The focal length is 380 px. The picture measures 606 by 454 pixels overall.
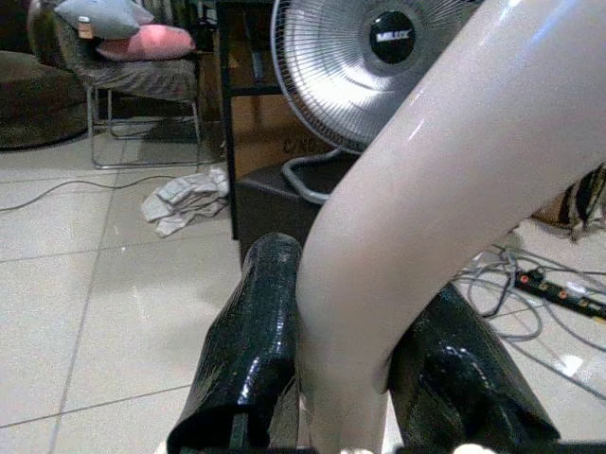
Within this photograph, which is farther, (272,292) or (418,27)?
(418,27)

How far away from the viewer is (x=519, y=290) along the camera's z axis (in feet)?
3.32

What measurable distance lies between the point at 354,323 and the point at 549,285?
115.6 centimetres

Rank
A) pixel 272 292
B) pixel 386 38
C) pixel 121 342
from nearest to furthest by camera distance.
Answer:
1. pixel 272 292
2. pixel 386 38
3. pixel 121 342

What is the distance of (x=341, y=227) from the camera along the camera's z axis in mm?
59

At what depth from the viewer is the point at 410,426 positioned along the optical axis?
62 mm

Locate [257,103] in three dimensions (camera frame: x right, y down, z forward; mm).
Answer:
(-135, -339, 1095)

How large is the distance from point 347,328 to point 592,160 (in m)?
0.05

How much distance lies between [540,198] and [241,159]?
3.777 feet

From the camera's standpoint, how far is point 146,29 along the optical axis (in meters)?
1.37

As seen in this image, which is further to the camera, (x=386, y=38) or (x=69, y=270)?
(x=69, y=270)

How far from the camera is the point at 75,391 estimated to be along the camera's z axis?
0.75 meters

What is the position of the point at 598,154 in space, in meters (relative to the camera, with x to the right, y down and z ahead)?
(0.049, -0.011, 0.063)

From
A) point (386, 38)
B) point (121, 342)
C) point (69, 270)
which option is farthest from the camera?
point (69, 270)

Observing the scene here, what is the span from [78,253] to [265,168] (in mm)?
605

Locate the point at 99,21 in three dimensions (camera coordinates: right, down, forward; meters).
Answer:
(-0.662, -0.648, 1.229)

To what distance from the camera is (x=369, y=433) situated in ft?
0.27

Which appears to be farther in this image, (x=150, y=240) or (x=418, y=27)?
(x=150, y=240)

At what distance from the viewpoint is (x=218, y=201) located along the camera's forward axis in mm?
1246

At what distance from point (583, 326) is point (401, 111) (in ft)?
3.67

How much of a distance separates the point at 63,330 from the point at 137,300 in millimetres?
165

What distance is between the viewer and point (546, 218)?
127.4 centimetres

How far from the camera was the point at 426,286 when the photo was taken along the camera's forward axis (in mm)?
58
